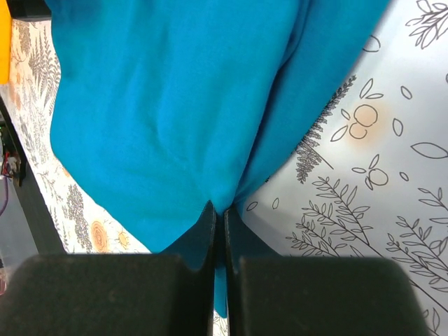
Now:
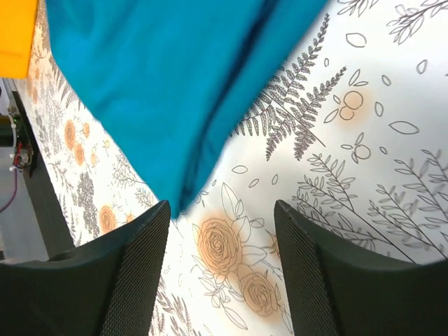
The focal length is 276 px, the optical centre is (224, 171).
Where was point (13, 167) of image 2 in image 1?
[3, 176]
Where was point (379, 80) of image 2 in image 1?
[398, 92]
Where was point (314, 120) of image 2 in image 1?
[319, 137]
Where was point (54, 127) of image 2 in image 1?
[40, 136]
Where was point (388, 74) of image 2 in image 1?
[408, 85]
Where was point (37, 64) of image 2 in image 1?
[17, 68]
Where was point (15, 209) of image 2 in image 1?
[8, 218]
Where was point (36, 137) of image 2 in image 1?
[22, 145]
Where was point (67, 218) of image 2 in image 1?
[59, 231]
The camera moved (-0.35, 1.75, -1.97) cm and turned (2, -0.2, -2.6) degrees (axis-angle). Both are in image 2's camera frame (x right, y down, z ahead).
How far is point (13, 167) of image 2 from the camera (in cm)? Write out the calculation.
Same point in image 1: (3, 176)
Lens distortion: small
With the camera's turn undone = (3, 176) rotated by (-2, 0.2, 2.6) degrees = (4, 176)
Disparity in x = 4 - 13 = -9 px, too small to triangulate
Depth by eye: about 59.4 cm
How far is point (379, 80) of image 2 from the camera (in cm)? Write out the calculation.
Same point in image 1: (398, 92)
Lens distortion: small
With the camera's turn undone = (398, 92) rotated by (-2, 0.2, 2.6) degrees = (401, 110)
Disparity in y = 110 - 80 = 30 px
Pixels from centre = 110 - 171 = -61 px
Depth = (focal length * move down - pixels from centre * move ahead) / disparity = (276 * 1.75 - (-61) * (-1.97)) / 30 = (483 - 120.17) / 30 = 362.83 / 30 = 12.1 cm
